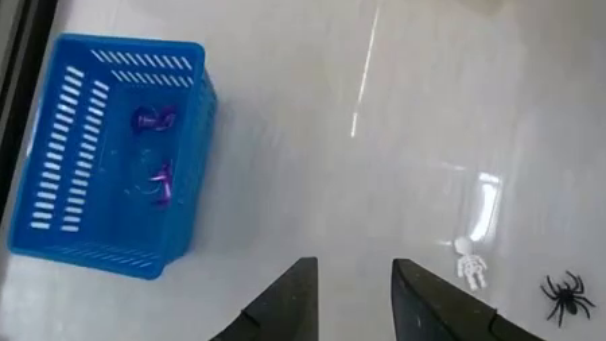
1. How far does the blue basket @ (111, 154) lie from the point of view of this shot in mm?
344
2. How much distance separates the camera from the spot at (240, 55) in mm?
343
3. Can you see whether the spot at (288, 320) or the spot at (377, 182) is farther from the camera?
spot at (377, 182)
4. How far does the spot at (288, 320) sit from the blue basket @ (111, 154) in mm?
313
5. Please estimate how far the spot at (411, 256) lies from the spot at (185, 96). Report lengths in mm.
206
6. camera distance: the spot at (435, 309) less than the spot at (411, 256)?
yes
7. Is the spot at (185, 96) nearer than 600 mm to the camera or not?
yes
